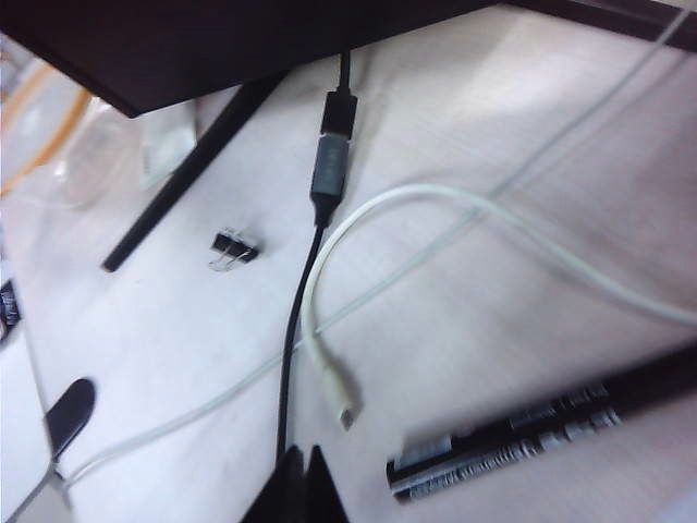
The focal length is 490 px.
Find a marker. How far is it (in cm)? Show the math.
Position in the image: (538, 427)
Opposite edges: (538, 404), (555, 447)
Size in pixels = √((555 - 538)² + (447 - 404)²) = 46 px
True size ≈ 1.7 cm
Distance = focal length · true size / size in pixels = 490 · 1.7 / 46 = 18.1 cm
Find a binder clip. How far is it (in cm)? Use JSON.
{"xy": [235, 250], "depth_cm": 31.7}
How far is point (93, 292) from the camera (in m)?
0.41
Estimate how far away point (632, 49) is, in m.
0.24
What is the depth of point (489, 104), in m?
0.28
